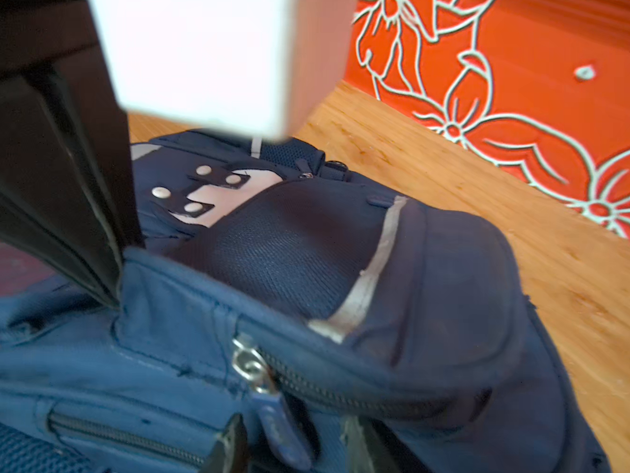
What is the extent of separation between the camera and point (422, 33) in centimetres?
54.6

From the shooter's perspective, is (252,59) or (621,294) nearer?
(252,59)

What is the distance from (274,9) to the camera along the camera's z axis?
0.04 metres

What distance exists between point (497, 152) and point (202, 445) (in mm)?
576

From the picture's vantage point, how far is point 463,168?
0.50 m

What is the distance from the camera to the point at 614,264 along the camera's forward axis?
0.40 m

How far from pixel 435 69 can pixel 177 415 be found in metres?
0.60

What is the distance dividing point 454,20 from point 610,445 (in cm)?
52.9

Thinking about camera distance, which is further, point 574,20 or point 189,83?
point 574,20

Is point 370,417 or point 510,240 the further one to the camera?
point 510,240

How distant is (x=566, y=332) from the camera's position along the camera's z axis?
1.066ft

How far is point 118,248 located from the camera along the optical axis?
0.11 meters

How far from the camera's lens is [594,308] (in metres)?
0.35

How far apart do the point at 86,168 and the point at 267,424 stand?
9.1 cm

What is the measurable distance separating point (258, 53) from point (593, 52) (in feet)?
1.81

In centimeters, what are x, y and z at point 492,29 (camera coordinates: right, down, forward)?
(25.5, -28.0, 48.0)

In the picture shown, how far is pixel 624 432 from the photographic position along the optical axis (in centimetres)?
26.8

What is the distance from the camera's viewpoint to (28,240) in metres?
0.10

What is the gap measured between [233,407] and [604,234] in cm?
52.7

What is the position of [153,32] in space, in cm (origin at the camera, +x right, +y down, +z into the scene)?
(-2.1, -2.5, 4.1)

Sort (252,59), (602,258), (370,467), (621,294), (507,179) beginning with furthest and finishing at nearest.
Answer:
(507,179) > (602,258) > (621,294) > (370,467) > (252,59)

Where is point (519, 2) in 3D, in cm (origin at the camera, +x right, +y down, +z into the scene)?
(27.3, -29.3, 44.7)

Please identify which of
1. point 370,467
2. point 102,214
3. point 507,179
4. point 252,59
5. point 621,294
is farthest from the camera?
point 507,179
